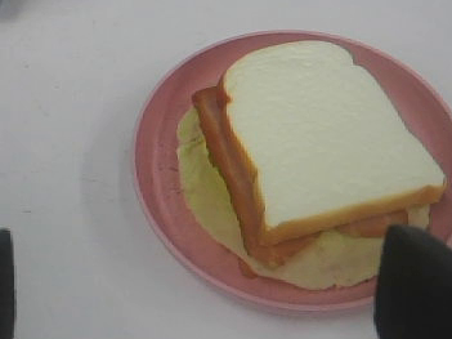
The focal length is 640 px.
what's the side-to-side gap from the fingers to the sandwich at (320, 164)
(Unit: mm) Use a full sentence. In the left-right direction, the sandwich at (320, 164) is displaced from the claw by 76 millimetres to the right.
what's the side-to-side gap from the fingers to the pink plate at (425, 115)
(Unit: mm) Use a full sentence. In the left-right direction, the pink plate at (425, 115) is displaced from the claw by 156 millimetres to the right.
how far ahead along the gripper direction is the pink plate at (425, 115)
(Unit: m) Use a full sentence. Ignoring sideways offset, the pink plate at (425, 115) is ahead of the fingertips along the approach axis by 0.288 metres.
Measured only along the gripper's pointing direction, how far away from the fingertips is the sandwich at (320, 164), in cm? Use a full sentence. The forward offset of the sandwich at (320, 164) from the gripper's fingertips along the tool axis is 22.9 centimetres.
